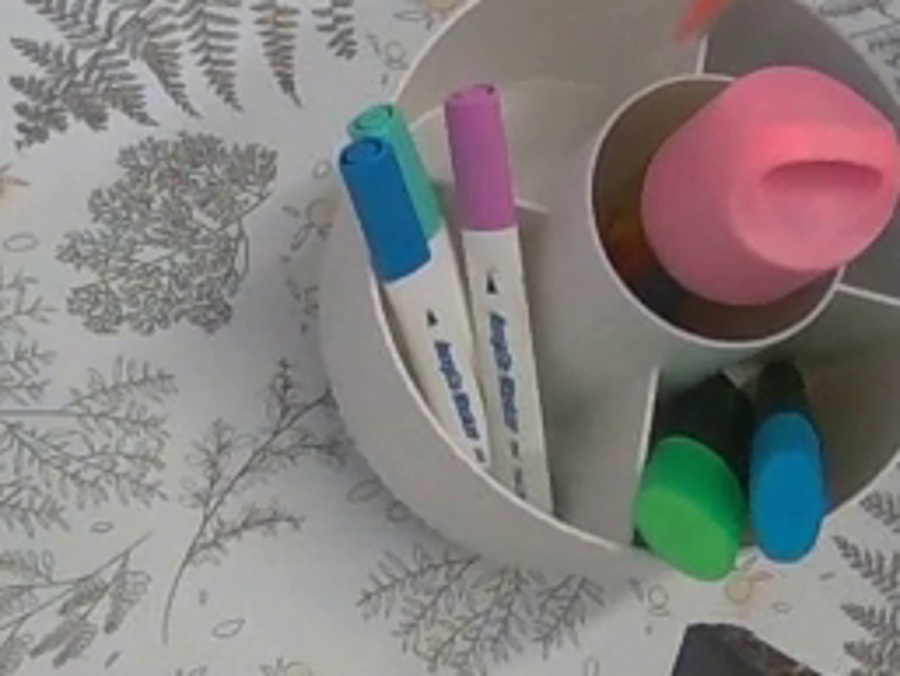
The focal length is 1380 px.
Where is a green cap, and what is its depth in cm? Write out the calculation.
Position in the image: (684, 499)
Edges: (676, 565), (710, 447)
Size in pixels = √((710 − 676)² + (565 − 447)²) = 123 px
True size ≈ 2.8 cm
Depth = focal length × true size / size in pixels = 1380 × 2.8 / 123 = 31.4 cm
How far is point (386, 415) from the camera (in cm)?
32.9
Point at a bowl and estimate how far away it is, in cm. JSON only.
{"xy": [397, 383], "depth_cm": 30.9}
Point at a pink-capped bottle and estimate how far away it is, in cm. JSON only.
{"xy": [782, 190], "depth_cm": 25.9}
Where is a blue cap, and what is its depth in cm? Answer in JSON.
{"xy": [782, 485], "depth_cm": 29.9}
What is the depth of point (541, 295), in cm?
31.6
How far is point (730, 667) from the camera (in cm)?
13.4
